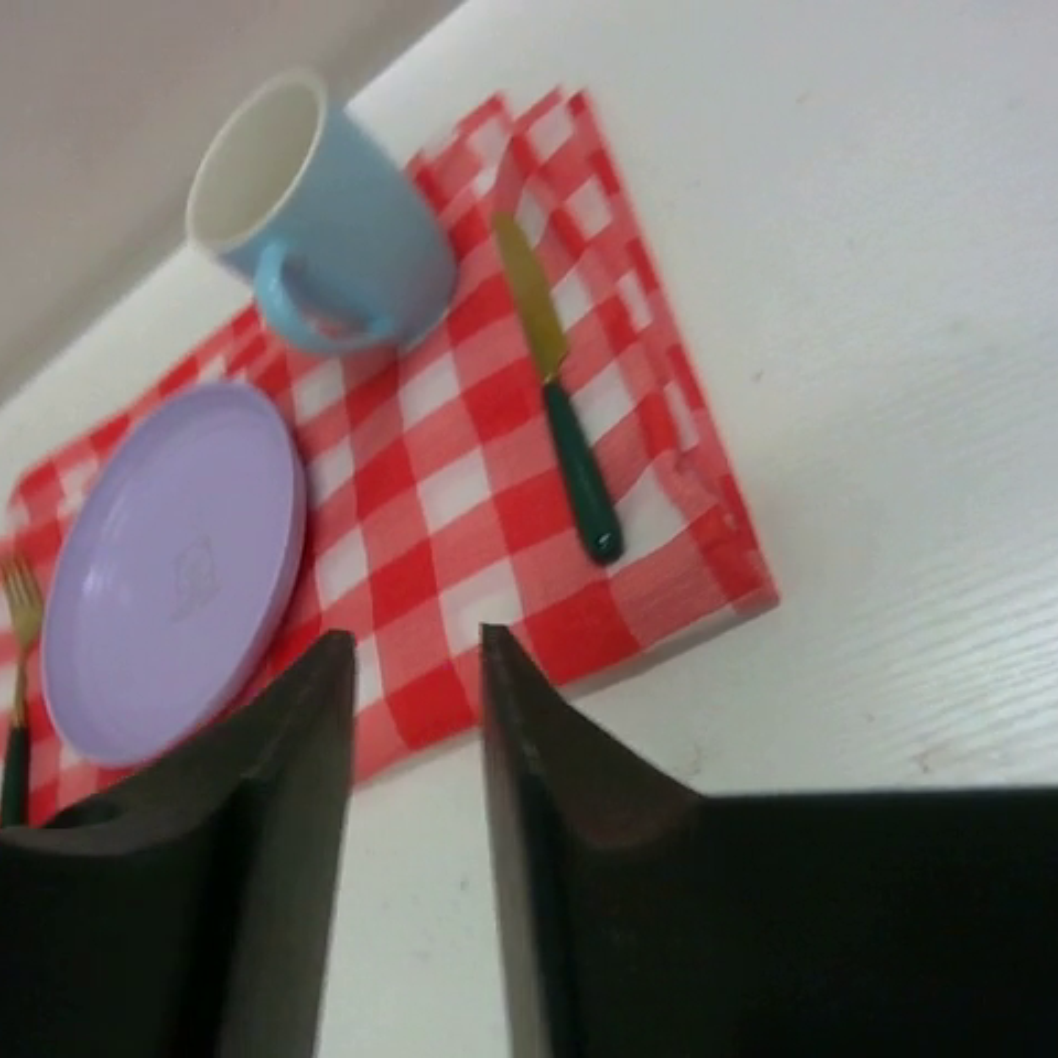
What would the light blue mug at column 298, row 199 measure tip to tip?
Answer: 12.1 cm
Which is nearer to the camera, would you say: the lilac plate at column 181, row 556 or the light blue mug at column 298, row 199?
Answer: the light blue mug
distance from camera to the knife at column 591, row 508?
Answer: 29.2 cm
